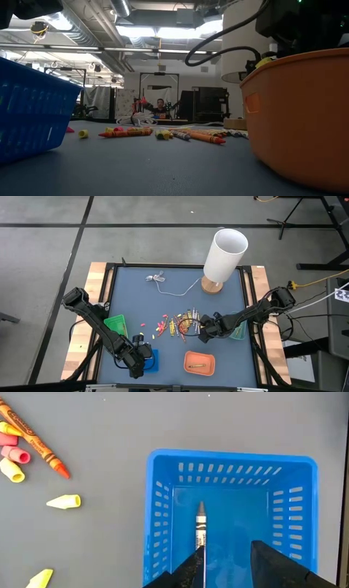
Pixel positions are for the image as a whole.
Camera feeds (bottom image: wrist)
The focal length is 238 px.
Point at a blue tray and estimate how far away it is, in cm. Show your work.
Location: (301, 524)
Opposite edges: (144, 543), (317, 550)
Size in the image = √((317 − 144)² + (550 − 543)²) = 173 px
Actual size ≈ 11.3 cm
Depth = focal length × actual size ÷ size in the image = 238 × 11.3 ÷ 173 = 15.5 cm
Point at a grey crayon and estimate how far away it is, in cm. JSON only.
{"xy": [200, 530], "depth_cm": 20.1}
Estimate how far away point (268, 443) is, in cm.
21.7
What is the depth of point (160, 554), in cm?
17.2
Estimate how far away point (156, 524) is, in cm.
15.8
